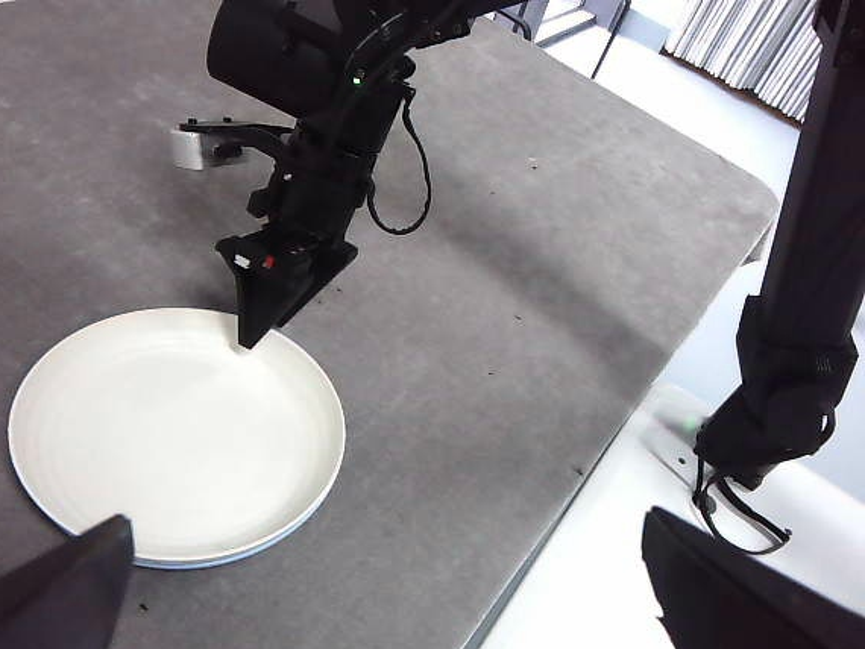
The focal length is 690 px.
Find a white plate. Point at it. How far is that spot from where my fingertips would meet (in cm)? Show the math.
Where the fingertips would meet: at (396, 530), depth: about 12.3 cm
White plate: at (172, 428), depth: about 46.9 cm
Forward = object depth - fingertip depth = 46.9 - 12.3 = 34.6 cm
Right of the fingertips: about -15.0 cm
Down from the fingertips: about 1.4 cm
Straight-line distance = sqrt(forward^2 + right^2 + down^2) = sqrt(34.6^2 + (-15.0)^2 + 1.4^2) = 37.7 cm
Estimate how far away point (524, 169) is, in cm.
80.2
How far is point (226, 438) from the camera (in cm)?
47.3
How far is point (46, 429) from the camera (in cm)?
44.1
